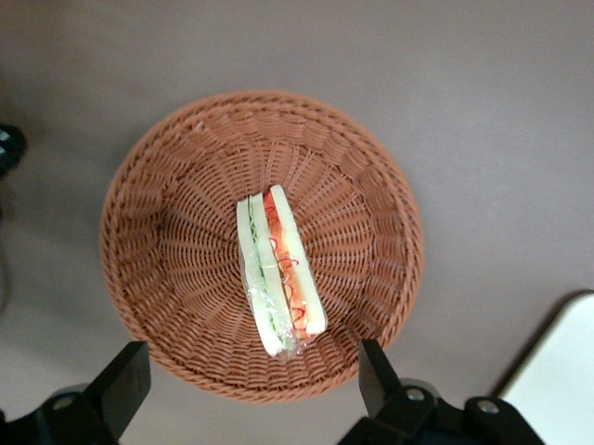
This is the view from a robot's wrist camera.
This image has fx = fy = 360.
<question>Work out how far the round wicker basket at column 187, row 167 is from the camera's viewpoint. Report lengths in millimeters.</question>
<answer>350mm</answer>
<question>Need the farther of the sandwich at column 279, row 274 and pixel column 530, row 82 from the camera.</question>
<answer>pixel column 530, row 82</answer>
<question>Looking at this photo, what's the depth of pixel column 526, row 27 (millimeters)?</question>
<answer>322mm</answer>
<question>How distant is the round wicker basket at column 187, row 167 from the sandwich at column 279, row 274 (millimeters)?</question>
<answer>150mm</answer>
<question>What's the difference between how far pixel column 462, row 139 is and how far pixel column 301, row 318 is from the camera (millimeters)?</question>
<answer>77mm</answer>
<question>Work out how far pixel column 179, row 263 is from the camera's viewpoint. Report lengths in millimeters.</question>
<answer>371mm</answer>
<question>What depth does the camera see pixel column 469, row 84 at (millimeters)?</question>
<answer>335mm</answer>
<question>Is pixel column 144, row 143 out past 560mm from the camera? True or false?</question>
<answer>false</answer>
